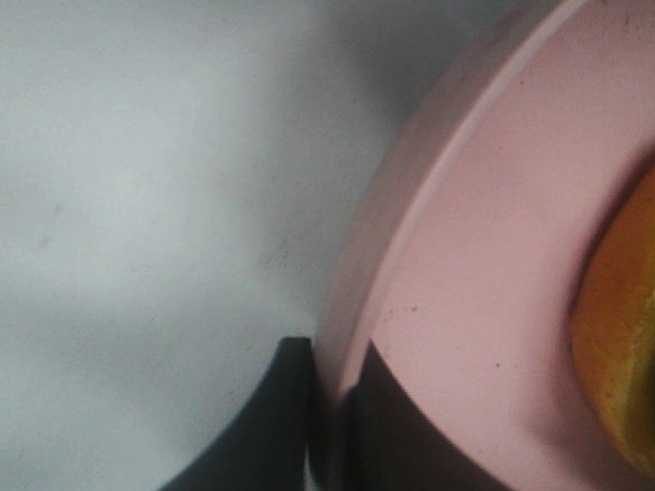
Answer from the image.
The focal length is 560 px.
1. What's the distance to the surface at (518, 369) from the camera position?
Approx. 13.4cm
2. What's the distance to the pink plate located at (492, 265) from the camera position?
Approx. 12.3cm
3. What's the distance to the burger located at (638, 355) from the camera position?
Approx. 12.8cm
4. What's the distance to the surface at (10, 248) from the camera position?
Approx. 16.2cm
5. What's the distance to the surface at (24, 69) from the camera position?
Approx. 15.0cm
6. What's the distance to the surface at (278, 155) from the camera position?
Approx. 20.2cm
